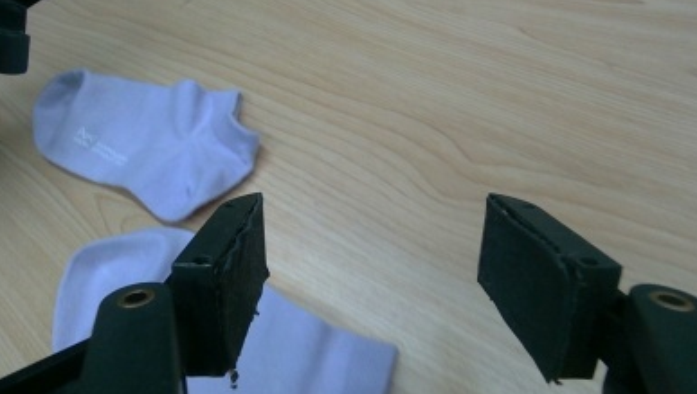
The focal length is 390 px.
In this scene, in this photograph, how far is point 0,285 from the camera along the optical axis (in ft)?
0.66

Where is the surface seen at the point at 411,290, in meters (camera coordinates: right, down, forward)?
(0.026, 0.040, 0.166)

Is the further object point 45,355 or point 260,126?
point 260,126

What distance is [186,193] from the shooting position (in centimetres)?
20.8

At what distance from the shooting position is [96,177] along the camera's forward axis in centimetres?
22.8

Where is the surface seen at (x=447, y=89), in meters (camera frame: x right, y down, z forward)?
(0.057, -0.063, 0.228)

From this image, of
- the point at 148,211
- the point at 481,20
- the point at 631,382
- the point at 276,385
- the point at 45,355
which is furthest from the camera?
the point at 481,20

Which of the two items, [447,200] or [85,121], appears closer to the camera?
[447,200]

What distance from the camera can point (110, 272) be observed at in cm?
18.9

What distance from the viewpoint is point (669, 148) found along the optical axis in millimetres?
184

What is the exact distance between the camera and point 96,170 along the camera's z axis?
23.1cm

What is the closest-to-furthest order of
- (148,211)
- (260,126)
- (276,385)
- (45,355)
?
(276,385), (45,355), (148,211), (260,126)

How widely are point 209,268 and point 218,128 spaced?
0.18m

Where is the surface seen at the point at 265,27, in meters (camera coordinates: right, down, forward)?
(-0.062, -0.127, 0.292)

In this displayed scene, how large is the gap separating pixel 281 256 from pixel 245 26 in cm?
20.1

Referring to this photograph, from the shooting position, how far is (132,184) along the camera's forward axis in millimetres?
215

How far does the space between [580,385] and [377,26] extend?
236mm

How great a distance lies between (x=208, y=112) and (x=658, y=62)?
0.26 meters

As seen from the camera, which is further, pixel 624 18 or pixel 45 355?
pixel 624 18

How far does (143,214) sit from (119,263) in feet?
0.10

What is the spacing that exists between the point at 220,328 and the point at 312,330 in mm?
96

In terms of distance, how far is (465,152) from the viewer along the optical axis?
0.20 meters

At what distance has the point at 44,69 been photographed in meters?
0.31
